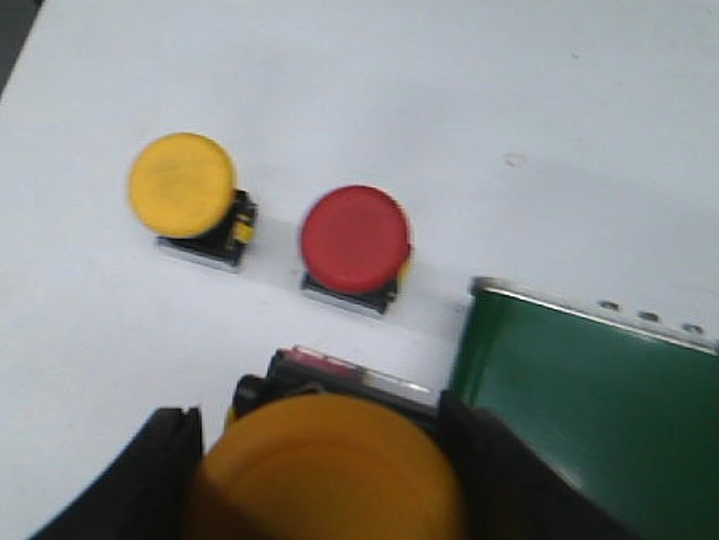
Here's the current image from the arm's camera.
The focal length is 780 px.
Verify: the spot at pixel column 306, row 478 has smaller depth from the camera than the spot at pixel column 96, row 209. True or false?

True

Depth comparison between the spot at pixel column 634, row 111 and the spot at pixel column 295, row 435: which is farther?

The spot at pixel column 634, row 111

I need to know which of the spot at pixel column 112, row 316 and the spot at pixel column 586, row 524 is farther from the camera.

The spot at pixel column 112, row 316

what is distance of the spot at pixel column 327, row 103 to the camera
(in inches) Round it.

14 in

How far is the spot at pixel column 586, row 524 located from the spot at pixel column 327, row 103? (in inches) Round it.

11 in

